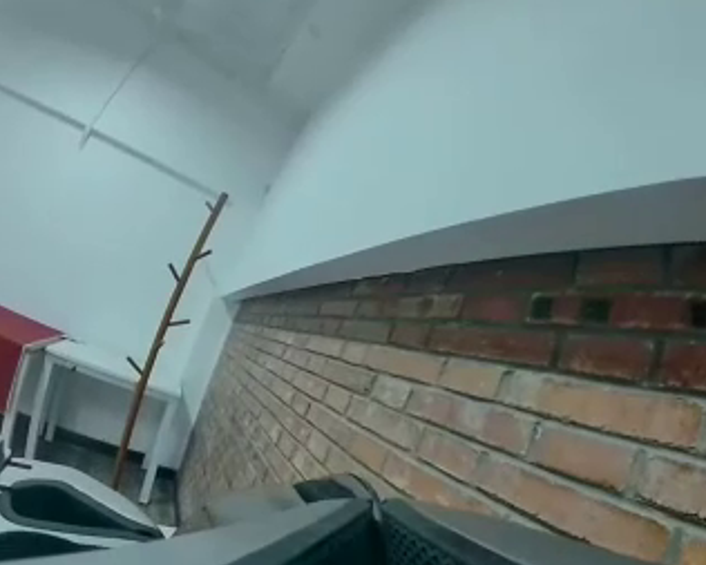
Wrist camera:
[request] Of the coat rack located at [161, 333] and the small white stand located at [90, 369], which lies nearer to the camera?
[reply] the coat rack
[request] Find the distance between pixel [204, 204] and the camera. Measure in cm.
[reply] about 253 centimetres
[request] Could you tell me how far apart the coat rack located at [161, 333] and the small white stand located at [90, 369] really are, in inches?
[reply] about 32 inches
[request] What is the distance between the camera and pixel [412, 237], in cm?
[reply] about 52 centimetres
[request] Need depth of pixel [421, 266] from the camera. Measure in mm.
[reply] about 619 millimetres
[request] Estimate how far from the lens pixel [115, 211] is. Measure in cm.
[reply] about 221 centimetres
